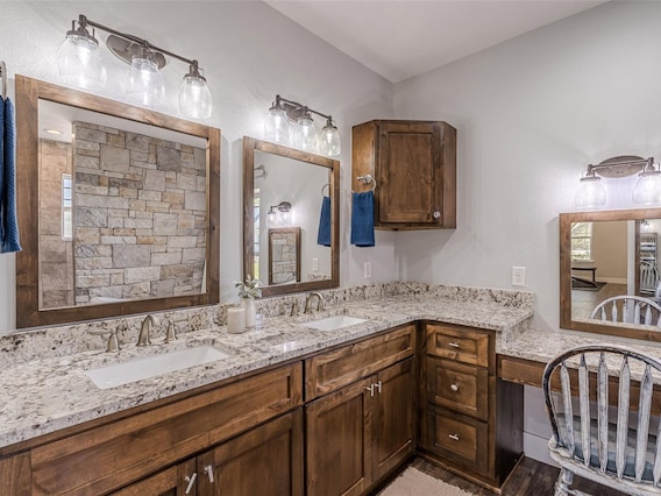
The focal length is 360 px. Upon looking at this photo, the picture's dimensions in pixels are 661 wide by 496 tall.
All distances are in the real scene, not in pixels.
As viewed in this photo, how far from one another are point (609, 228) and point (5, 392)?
276cm

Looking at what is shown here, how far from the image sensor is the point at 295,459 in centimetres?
147

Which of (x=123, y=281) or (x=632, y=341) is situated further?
(x=632, y=341)

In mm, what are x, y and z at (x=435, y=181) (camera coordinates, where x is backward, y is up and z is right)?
(-2457, 467, 738)

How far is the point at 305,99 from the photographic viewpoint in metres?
2.31

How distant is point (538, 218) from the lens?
89.4 inches

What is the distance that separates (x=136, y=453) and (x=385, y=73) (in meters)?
2.91

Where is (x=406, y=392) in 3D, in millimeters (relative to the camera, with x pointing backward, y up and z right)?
(-2113, -869, 459)

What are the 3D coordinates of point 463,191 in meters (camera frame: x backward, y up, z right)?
(-2.63, 0.42, 1.00)

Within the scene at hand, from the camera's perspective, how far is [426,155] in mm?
2448

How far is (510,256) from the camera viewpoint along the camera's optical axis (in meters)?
2.40

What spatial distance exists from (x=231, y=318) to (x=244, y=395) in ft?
1.56

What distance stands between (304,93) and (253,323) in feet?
4.85

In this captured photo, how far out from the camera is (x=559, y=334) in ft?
6.99

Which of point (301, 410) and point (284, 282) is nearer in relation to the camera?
point (301, 410)

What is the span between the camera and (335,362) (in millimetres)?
1656

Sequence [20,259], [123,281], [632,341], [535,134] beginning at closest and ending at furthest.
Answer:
[20,259]
[123,281]
[632,341]
[535,134]

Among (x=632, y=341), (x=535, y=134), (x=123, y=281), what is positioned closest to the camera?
(x=123, y=281)

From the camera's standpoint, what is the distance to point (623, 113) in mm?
1957

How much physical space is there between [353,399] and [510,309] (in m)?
1.27

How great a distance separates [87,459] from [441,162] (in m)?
2.36

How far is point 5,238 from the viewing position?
112 centimetres

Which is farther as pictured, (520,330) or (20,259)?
(520,330)
